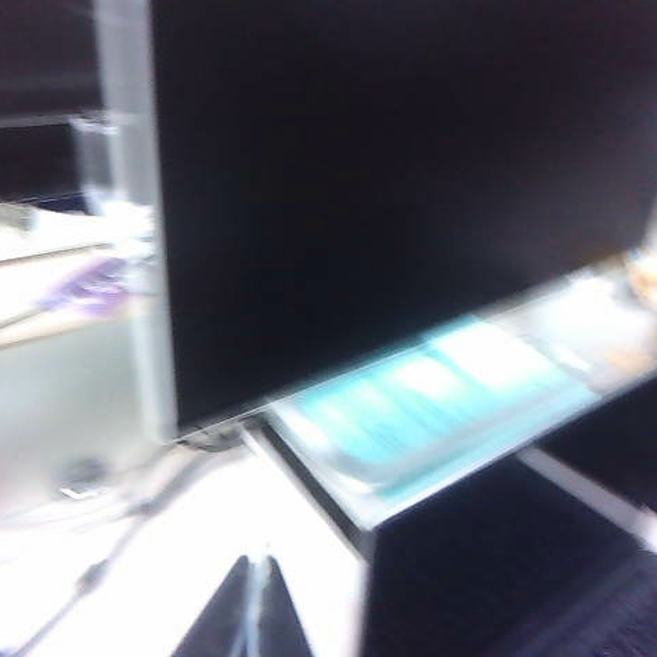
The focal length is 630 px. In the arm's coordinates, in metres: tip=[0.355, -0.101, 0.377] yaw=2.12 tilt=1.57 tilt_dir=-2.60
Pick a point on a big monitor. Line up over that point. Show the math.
Big monitor: at (417, 201)
Where the gripper would land: below the image
Offset right in the image ≈ 0.073 m
Offset up in the image ≈ 0.345 m
Image right, in the arm's axes = (cos(yaw), sin(yaw)) = (cos(2.12), sin(2.12)) = (-0.522, 0.853)
Image up, in the arm's axes = (-sin(yaw), cos(yaw)) = (-0.853, -0.522)
Move = offset right × image right + offset up × image up = 0.073 × (-0.522, 0.853) + 0.345 × (-0.853, -0.522) = (-0.332, -0.118) m
Goal = tip + move = (0.355, -0.101) + (-0.332, -0.118) = (0.023, -0.219) m
Distance to move = √((-0.332)² + (-0.118)²) = 0.352 m
Already lined up (within 0.02 m)? 0.352 ≥ 0.02, so no
